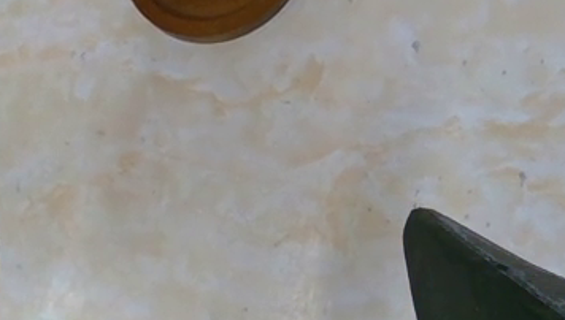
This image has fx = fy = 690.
Depth reading at the surface at (135, 102)? No need to be exact. Answer: 39 cm
Camera-to-surface at (370, 151) range? No need to be exact. Answer: 36 cm
What's the distance from my viewpoint to the surface at (197, 70)? No need to be exact. Answer: 39 cm
